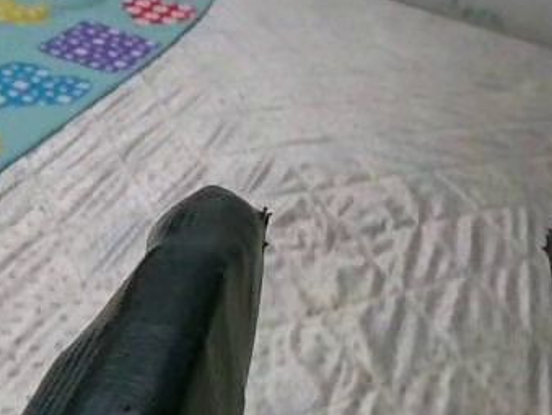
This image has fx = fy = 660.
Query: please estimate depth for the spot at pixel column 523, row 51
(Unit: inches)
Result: 53.0 inches
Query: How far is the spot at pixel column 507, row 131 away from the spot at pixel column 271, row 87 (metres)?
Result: 0.385 metres
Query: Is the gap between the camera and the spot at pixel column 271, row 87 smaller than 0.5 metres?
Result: no
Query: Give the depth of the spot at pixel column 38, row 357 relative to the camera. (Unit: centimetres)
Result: 57.2 centimetres
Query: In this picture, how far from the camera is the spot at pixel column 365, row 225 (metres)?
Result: 0.779 metres
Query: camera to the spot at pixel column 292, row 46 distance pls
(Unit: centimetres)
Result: 116.0 centimetres
